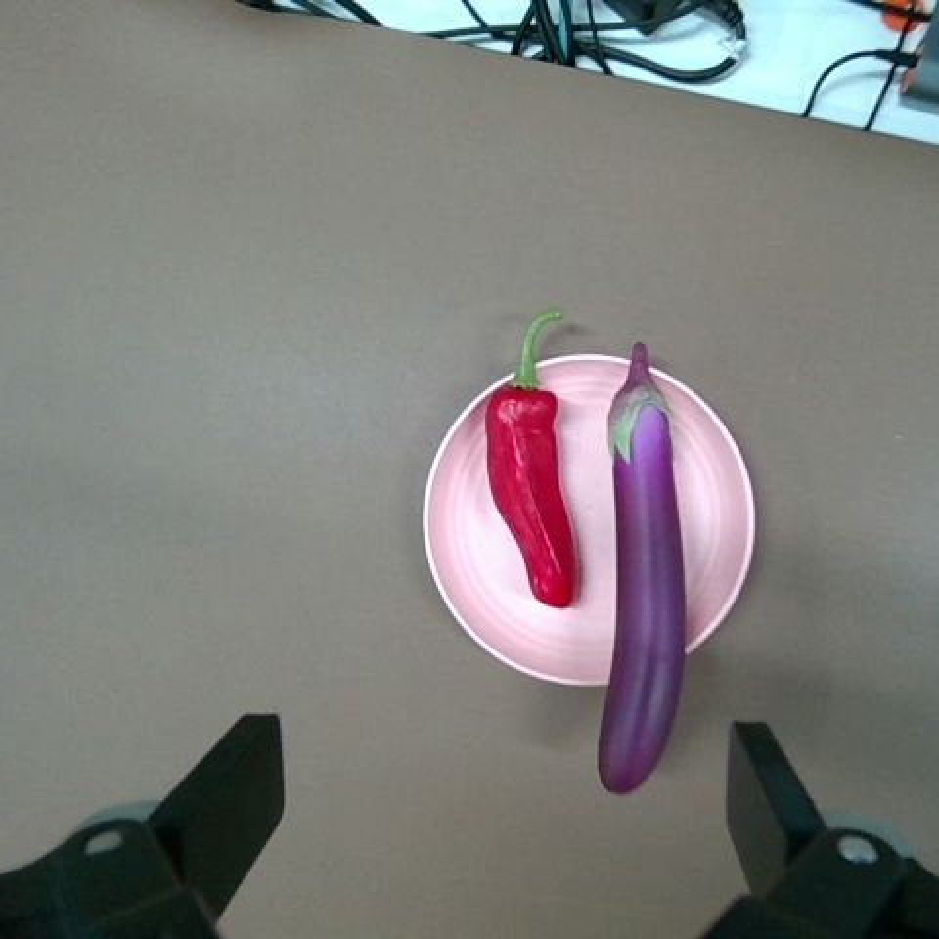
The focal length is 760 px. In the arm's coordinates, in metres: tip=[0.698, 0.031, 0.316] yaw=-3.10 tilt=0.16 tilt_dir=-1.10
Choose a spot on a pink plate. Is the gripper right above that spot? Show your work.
Pink plate: at (562, 646)
Where the gripper would land: (573, 606)
Offset right in the image ≈ -0.007 m
Offset up in the image ≈ -0.025 m
Image right, in the arm's axes = (cos(yaw), sin(yaw)) = (cos(-3.10), sin(-3.10)) = (-0.999, -0.042)
Image up, in the arm's axes = (-sin(yaw), cos(yaw)) = (0.042, -0.999)
Move = offset right · image right + offset up · image up = -0.007 · (-0.999, -0.042) + (-0.025) · (0.042, -0.999) = (0.006, 0.025) m
Goal = tip + move = (0.698, 0.031) + (0.006, 0.025) = (0.704, 0.056) m
Distance to move = √(0.006² + 0.025²) = 0.026 m
Lined up (within 0.02 m)? 0.026 ≥ 0.02, so no
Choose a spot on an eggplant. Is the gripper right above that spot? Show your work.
Eggplant: at (650, 644)
Where the gripper would land: (573, 606)
Offset right in the image ≈ 0.044 m
Offset up in the image ≈ -0.015 m
Image right, in the arm's axes = (cos(yaw), sin(yaw)) = (cos(-3.10), sin(-3.10)) = (-0.999, -0.042)
Image up, in the arm's axes = (-sin(yaw), cos(yaw)) = (0.042, -0.999)
Move = offset right · image right + offset up · image up = 0.044 · (-0.999, -0.042) + (-0.015) · (0.042, -0.999) = (-0.045, 0.013) m
Goal = tip + move = (0.698, 0.031) + (-0.045, 0.013) = (0.653, 0.044) m
Distance to move = √((-0.045)² + 0.013²) = 0.047 m
Lined up (within 0.02 m)? 0.047 ≥ 0.02, so no
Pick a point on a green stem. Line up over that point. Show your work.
Green stem: at (523, 380)
Where the gripper would land: (573, 606)
Offset right in the image ≈ -0.024 m
Offset up in the image ≈ 0.135 m
Image right, in the arm's axes = (cos(yaw), sin(yaw)) = (cos(-3.10), sin(-3.10)) = (-0.999, -0.042)
Image up, in the arm's axes = (-sin(yaw), cos(yaw)) = (0.042, -0.999)
Move = offset right · image right + offset up · image up = -0.024 · (-0.999, -0.042) + 0.135 · (0.042, -0.999) = (0.030, -0.134) m
Goal = tip + move = (0.698, 0.031) + (0.030, -0.134) = (0.728, -0.103) m
Distance to move = √(0.030² + (-0.134)²) = 0.137 m
Lined up to begin with (within 0.02 m)? 0.137 ≥ 0.02, so no
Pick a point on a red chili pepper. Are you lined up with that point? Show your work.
Red chili pepper: at (523, 478)
Where the gripper would land: (573, 606)
Offset right in the image ≈ -0.026 m
Offset up in the image ≈ 0.078 m
Image right, in the arm's axes = (cos(yaw), sin(yaw)) = (cos(-3.10), sin(-3.10)) = (-0.999, -0.042)
Image up, in the arm's axes = (-sin(yaw), cos(yaw)) = (0.042, -0.999)
Move = offset right · image right + offset up · image up = -0.026 · (-0.999, -0.042) + 0.078 · (0.042, -0.999) = (0.029, -0.077) m
Goal = tip + move = (0.698, 0.031) + (0.029, -0.077) = (0.727, -0.046) m
Distance to move = √(0.029² + (-0.077)²) = 0.082 m
Lined up (within 0.02 m)? 0.082 ≥ 0.02, so no
